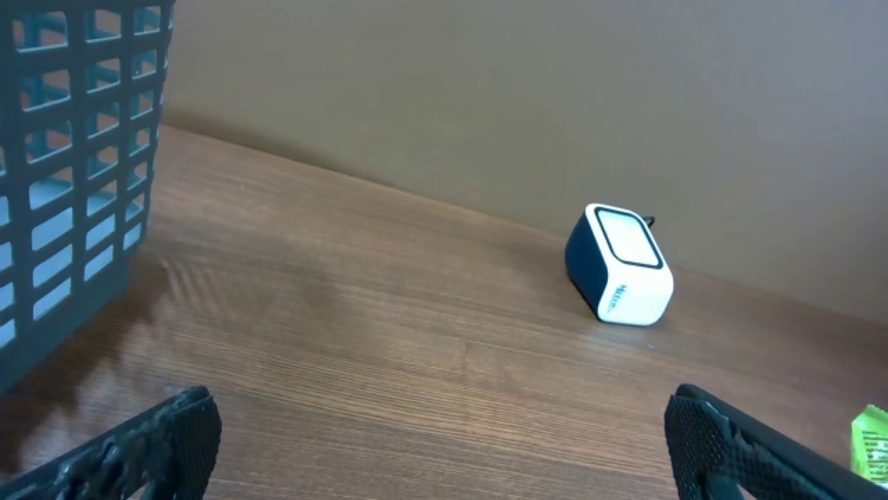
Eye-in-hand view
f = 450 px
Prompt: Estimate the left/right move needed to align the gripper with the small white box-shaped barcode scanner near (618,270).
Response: 18 cm to the right.

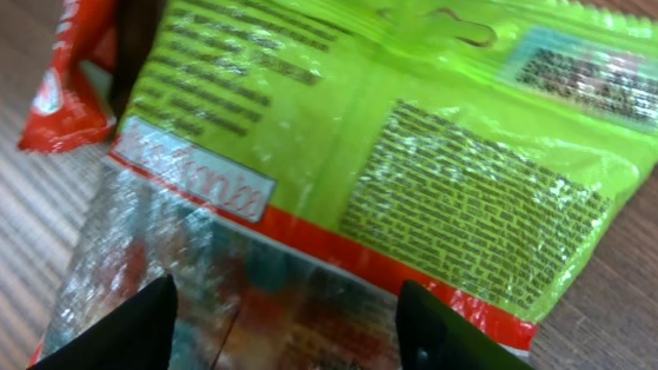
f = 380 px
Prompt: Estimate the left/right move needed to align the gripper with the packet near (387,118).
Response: 3 cm to the right.

